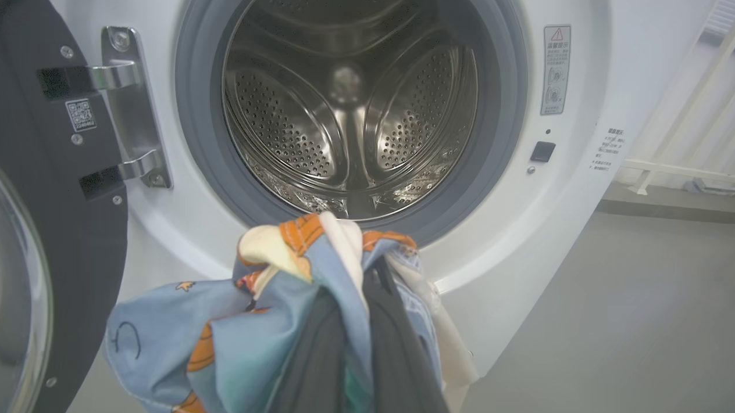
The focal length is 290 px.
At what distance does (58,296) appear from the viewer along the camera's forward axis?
0.174m

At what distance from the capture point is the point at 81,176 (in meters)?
0.182

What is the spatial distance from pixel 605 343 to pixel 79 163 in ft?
3.006

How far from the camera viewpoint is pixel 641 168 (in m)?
1.129

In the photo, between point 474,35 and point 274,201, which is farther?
point 274,201

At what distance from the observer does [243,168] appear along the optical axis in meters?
0.302

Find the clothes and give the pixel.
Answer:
(255,323)

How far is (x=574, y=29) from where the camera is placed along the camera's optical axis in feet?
0.758

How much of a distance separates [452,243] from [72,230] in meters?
0.343

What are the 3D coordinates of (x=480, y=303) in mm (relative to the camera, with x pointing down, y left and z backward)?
(133, -154, -393)

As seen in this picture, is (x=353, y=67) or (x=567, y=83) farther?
(x=353, y=67)

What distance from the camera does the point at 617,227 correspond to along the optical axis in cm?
106.8

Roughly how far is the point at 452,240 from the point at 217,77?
0.294 metres

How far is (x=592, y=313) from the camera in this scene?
2.283 ft

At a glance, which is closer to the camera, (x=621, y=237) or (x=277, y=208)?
(x=277, y=208)

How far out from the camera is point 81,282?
191mm

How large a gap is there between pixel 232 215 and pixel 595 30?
14.55 inches

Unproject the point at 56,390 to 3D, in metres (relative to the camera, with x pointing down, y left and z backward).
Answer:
(0.131, 0.221, -0.187)
